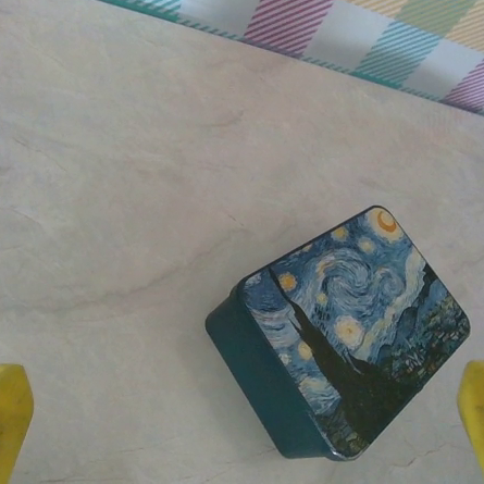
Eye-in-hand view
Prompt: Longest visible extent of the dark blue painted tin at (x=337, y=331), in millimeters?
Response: Roughly 181 millimeters

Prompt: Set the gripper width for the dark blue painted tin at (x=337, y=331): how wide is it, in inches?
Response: Roughly 5.0 inches

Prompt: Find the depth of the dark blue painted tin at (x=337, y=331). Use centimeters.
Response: Roughly 29.1 centimeters

